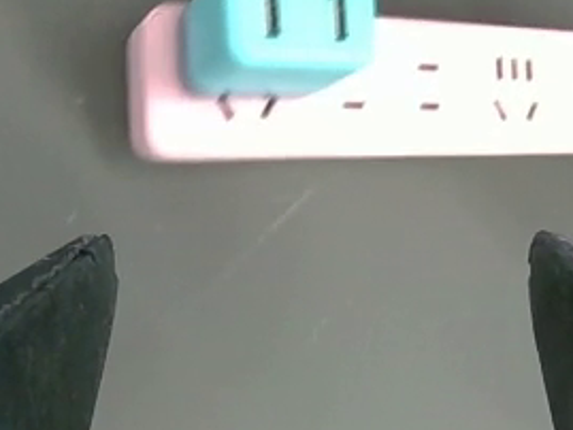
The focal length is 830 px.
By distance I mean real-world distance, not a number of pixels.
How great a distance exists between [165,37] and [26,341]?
5.50 inches

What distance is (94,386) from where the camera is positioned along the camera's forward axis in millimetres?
144

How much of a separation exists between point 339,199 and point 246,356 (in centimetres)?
6.1

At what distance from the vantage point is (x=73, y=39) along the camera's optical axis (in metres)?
0.250

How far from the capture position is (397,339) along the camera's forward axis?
29.3 centimetres

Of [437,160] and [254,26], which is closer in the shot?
[254,26]

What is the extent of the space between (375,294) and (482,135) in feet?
0.215

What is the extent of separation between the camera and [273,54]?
19.8 cm

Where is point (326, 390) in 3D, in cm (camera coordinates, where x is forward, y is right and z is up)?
(28.2, 1.4, -5.8)

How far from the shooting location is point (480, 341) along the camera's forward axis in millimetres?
306

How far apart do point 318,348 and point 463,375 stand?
0.194ft

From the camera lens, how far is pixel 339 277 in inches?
11.20

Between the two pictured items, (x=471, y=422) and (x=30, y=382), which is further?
(x=471, y=422)

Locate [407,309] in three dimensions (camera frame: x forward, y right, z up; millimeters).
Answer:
(294, 43, -33)

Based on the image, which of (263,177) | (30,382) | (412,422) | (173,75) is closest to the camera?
(30,382)

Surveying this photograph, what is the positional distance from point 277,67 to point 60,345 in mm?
99

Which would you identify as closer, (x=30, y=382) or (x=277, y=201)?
(x=30, y=382)

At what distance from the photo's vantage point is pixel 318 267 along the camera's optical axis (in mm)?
281

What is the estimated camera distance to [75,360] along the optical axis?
13.1 cm

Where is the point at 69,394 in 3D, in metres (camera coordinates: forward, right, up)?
(0.128, -0.032, -0.027)

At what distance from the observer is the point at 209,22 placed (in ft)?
0.670

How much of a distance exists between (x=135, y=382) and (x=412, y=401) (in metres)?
0.098

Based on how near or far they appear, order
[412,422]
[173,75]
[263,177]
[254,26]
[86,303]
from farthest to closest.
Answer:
[412,422] > [263,177] > [173,75] > [254,26] > [86,303]
